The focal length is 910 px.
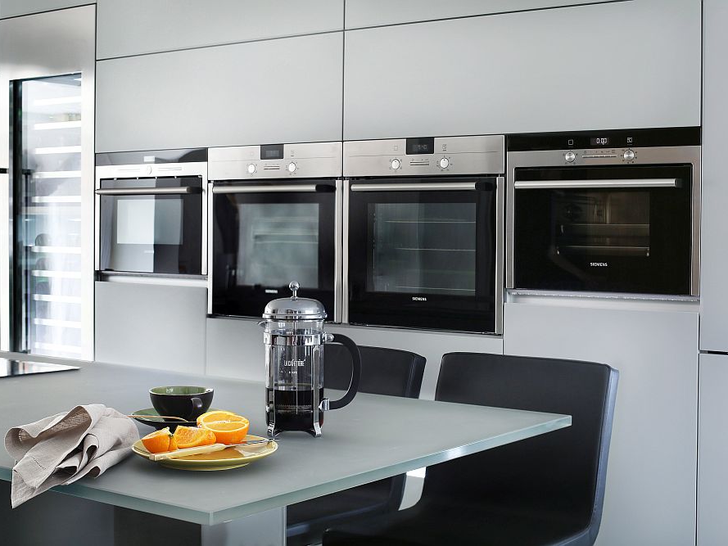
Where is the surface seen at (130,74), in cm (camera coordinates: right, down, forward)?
(-110, -93, 425)

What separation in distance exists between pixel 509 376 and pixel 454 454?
73cm

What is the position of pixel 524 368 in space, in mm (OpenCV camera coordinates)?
(378, 226, 2143)

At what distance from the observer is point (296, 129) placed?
3749 millimetres

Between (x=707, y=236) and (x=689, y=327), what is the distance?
29 cm

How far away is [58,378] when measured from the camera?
7.07 feet

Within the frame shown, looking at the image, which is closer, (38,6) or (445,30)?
(445,30)

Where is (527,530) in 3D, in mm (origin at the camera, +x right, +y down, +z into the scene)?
(339, 534, 1882)

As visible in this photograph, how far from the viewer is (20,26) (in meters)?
4.67

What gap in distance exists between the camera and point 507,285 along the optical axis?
3262mm

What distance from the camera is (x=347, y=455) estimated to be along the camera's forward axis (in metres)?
1.40

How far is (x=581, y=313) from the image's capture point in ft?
10.1

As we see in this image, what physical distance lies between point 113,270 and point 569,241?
226 cm

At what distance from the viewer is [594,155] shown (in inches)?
122

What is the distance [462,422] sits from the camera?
170 cm

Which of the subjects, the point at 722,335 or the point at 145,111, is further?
the point at 145,111

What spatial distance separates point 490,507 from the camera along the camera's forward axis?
209 centimetres

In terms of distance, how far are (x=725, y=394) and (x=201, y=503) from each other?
7.17 ft

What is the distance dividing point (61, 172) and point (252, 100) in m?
1.30

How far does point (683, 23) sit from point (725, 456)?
54.5 inches

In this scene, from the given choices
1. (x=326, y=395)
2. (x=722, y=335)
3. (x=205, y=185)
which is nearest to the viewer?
(x=326, y=395)

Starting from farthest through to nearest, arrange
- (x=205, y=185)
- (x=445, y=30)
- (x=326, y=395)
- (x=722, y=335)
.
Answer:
(x=205, y=185)
(x=445, y=30)
(x=722, y=335)
(x=326, y=395)
